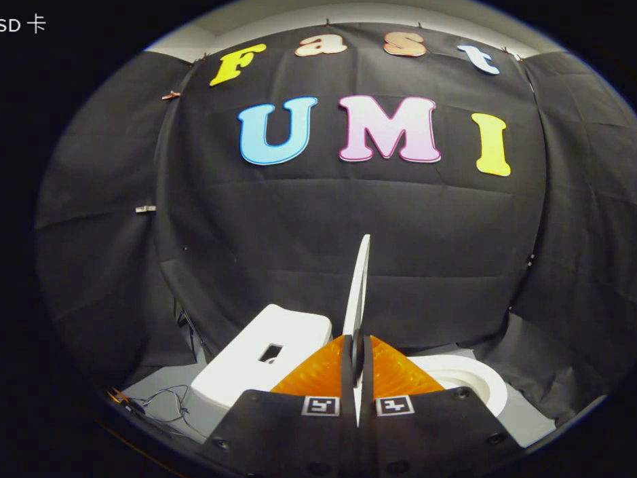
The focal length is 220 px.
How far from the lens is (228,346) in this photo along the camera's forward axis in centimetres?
36.4

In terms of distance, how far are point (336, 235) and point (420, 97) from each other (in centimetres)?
70.8

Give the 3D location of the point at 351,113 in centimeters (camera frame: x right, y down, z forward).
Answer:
(9.8, -53.2, 69.3)

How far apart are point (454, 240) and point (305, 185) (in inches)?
23.30

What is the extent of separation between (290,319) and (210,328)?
2.624ft

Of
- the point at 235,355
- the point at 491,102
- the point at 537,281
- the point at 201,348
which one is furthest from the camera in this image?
the point at 201,348

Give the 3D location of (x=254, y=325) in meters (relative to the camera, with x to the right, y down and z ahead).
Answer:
(-0.153, 0.220, 0.458)

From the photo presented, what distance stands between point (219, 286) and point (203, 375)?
74.8 cm

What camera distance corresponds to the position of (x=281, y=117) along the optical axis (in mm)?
747

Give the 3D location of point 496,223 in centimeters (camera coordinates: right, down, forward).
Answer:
(67.5, -7.7, 65.0)

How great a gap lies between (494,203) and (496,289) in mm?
438

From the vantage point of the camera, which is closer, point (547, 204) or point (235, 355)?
point (235, 355)

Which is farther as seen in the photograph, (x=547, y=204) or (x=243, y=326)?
(x=243, y=326)

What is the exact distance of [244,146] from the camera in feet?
2.609

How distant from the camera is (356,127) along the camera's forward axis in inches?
27.58

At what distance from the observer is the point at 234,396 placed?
0.777 feet

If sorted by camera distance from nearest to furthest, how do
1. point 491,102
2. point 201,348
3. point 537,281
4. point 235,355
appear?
point 235,355 < point 491,102 < point 537,281 < point 201,348

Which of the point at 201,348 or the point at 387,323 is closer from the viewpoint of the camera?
the point at 387,323

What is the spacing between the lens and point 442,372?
1.358ft

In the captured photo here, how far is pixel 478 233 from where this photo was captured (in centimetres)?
67.5

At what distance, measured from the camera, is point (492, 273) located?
0.699 m

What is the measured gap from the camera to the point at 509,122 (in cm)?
53.9

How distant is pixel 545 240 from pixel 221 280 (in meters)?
1.498
